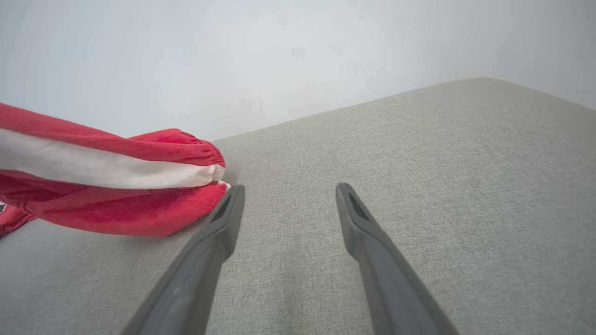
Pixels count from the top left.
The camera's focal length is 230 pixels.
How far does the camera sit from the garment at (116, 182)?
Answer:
19.2 centimeters
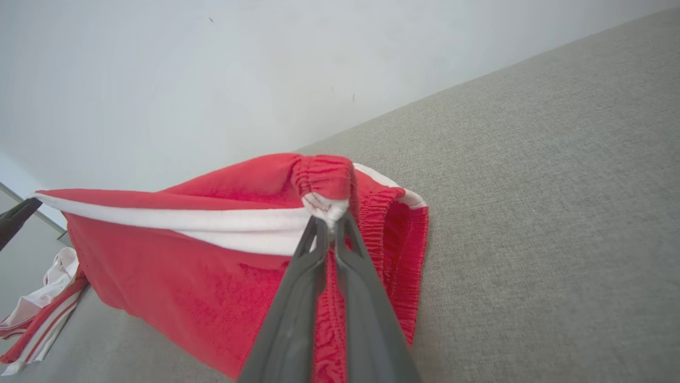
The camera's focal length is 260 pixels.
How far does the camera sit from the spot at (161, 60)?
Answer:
56.3 centimeters
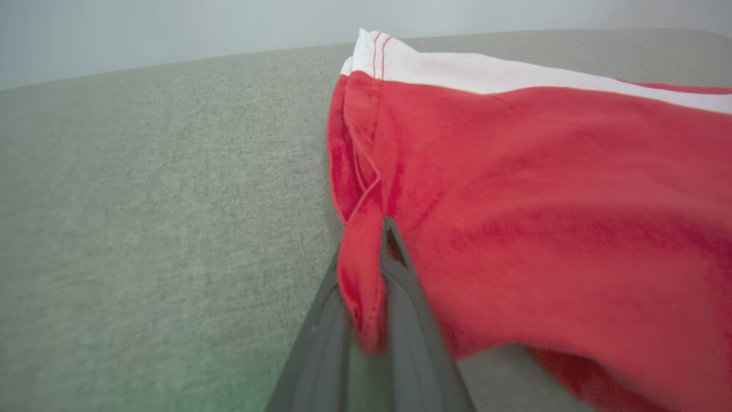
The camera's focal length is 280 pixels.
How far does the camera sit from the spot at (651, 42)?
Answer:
21.4 centimeters
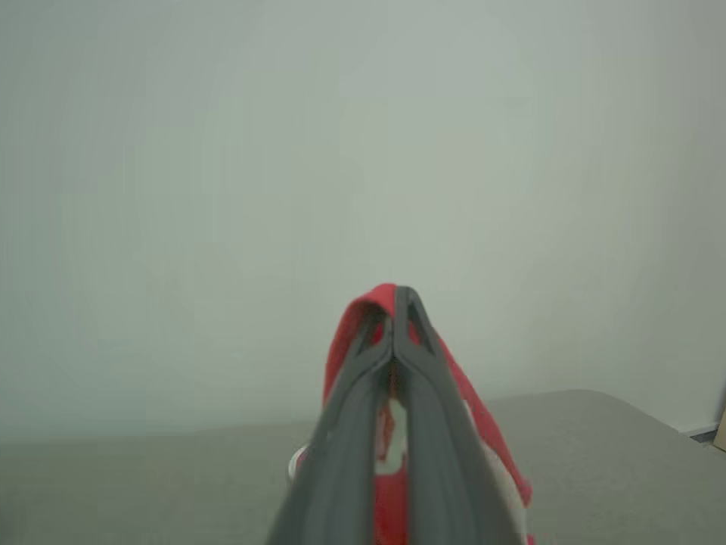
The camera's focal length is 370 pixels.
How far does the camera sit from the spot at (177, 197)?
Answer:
54.6 centimeters
